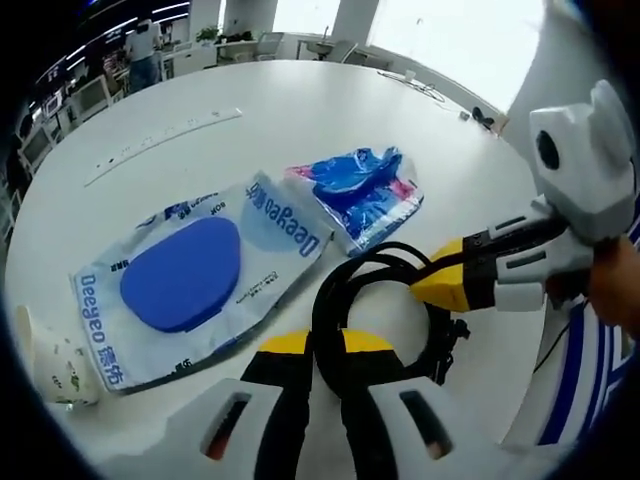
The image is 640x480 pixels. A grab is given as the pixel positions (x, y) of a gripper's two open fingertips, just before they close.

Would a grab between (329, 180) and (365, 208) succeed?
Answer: Yes

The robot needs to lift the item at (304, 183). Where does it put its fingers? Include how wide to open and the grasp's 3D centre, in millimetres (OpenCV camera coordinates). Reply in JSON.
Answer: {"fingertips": [[320, 175], [371, 216]], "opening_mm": 66, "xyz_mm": [18, -40, 192]}

